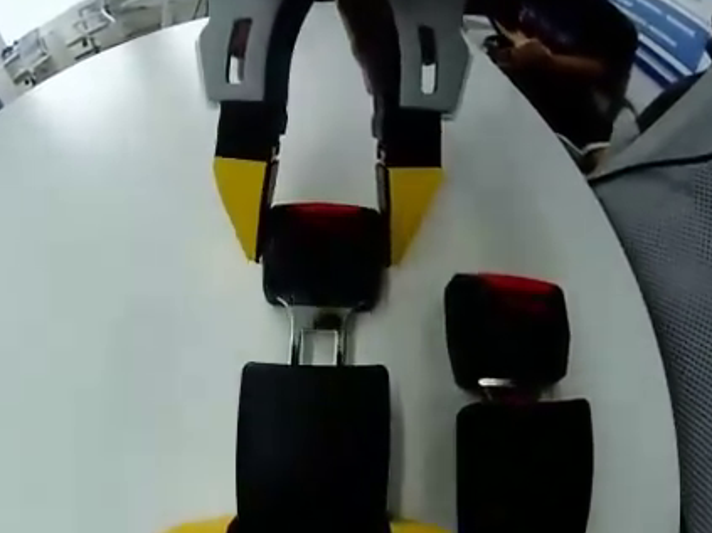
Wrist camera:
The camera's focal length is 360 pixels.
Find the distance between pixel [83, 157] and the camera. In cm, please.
22.8 cm
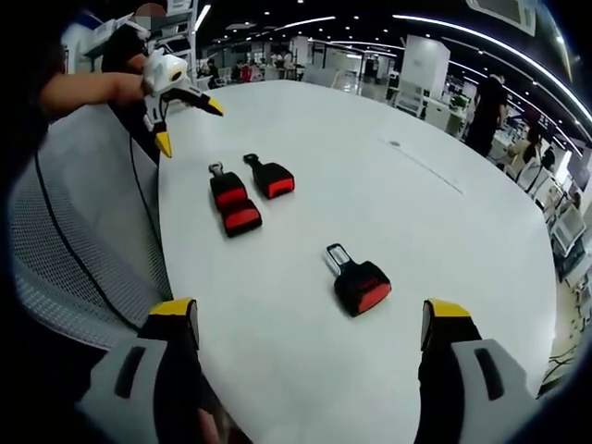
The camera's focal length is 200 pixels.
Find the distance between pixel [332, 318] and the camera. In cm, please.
19.4 cm
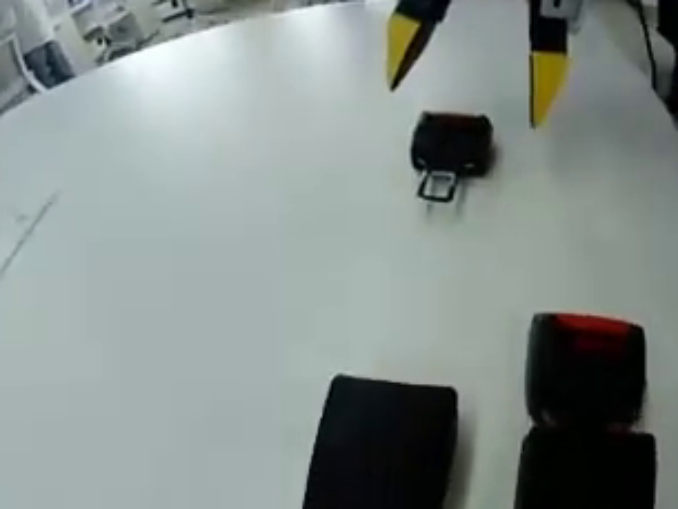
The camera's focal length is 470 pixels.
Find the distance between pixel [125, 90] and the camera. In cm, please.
58.1 cm
